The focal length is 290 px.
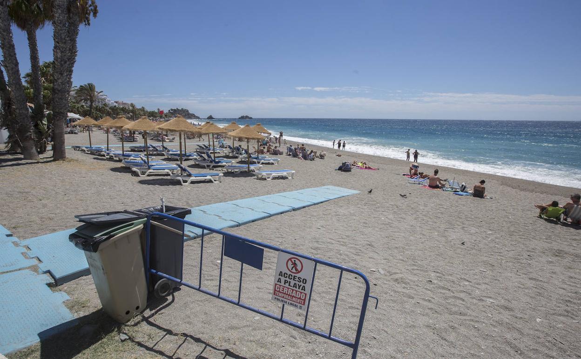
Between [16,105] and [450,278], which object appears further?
[16,105]

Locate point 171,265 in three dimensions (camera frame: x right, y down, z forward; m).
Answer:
(-1.42, 1.03, 3.45)

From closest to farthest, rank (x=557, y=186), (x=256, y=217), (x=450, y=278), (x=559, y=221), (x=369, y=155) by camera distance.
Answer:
(x=450, y=278) → (x=256, y=217) → (x=559, y=221) → (x=557, y=186) → (x=369, y=155)

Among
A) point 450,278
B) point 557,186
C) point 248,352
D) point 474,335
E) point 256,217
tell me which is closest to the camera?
point 248,352

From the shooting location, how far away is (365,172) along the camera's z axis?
17.4 m

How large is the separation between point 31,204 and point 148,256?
5994 millimetres

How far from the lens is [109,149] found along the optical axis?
1898 centimetres

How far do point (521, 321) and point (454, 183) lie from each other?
35.1 ft

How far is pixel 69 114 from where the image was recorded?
3494 centimetres

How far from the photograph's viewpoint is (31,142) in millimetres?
11914

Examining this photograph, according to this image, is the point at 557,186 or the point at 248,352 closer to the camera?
the point at 248,352

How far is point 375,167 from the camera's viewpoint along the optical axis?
66.9 feet

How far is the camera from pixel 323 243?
5.95 metres

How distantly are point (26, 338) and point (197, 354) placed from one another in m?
1.61

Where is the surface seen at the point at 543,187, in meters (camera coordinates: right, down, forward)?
(14.98, 0.48, 17.03)

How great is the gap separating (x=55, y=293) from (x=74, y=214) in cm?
363

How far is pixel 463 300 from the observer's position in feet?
14.3

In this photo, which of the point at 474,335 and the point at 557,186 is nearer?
the point at 474,335

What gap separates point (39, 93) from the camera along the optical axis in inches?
516

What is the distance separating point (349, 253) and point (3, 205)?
804cm

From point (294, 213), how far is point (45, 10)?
1466 centimetres

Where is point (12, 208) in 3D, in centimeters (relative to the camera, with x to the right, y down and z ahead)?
(-642, 66, 664)

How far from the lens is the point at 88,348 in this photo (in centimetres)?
269
